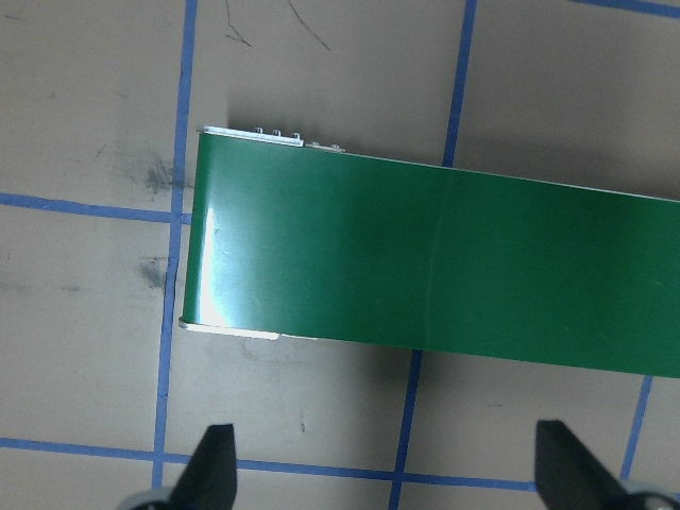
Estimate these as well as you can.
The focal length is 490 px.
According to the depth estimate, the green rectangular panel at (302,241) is 15.4 in from the camera.
